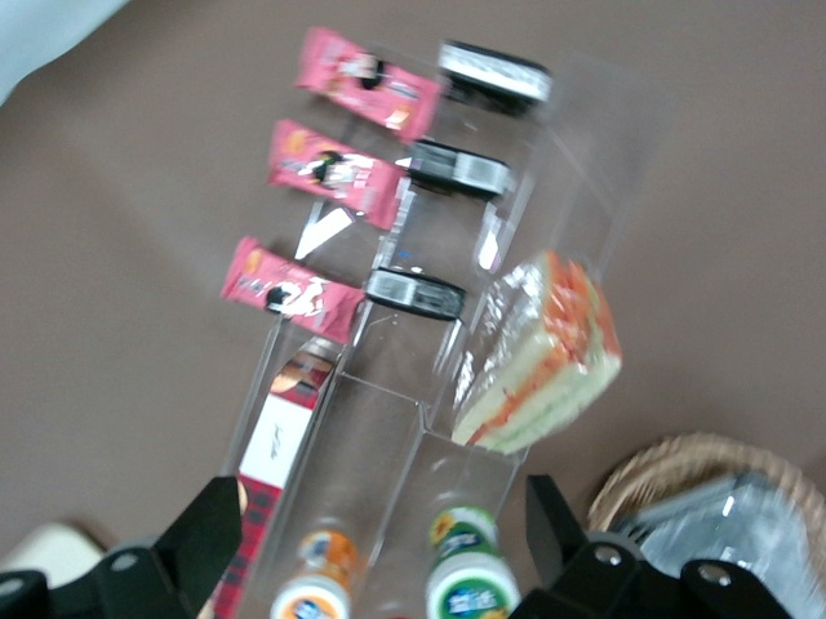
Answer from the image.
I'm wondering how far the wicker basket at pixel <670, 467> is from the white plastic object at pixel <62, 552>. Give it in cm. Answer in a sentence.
A string stretched from the white plastic object at pixel <62, 552> to the wicker basket at pixel <670, 467> would measure 66.0 cm.
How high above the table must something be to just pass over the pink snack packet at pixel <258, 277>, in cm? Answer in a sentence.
The top of the pink snack packet at pixel <258, 277> is 6.9 cm above the table.
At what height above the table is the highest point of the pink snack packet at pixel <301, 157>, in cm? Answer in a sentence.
The top of the pink snack packet at pixel <301, 157> is 7.0 cm above the table.
